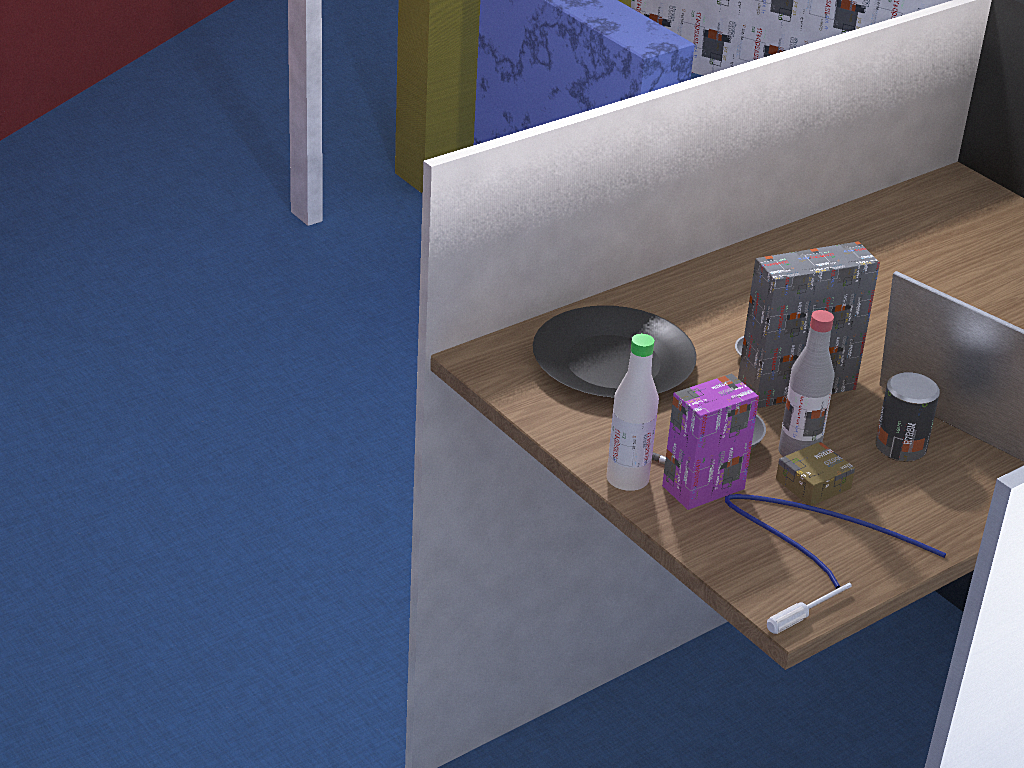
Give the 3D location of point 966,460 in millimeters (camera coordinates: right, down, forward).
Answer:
(652, 110, 2767)

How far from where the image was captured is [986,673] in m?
2.178

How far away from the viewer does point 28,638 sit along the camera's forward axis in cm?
367.9

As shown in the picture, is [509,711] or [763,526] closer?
[763,526]

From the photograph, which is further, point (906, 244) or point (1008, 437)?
point (906, 244)

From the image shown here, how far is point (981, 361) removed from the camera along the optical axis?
107.40 inches

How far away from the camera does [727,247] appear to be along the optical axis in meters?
3.221

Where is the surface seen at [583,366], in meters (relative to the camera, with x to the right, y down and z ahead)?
(0.108, -0.026, 2.903)

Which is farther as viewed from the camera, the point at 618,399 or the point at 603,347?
the point at 603,347

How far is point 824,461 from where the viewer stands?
8.805 ft

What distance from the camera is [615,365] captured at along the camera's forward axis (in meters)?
2.910

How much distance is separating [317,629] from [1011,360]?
158.9cm

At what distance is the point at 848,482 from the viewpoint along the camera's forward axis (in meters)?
2.685

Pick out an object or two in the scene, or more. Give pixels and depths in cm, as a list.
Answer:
- screwdriver [798, 612]: 245.0 cm

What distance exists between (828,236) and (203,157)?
8.028 feet

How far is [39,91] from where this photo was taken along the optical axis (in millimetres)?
5360

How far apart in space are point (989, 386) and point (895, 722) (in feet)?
3.548

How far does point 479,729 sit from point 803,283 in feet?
3.840
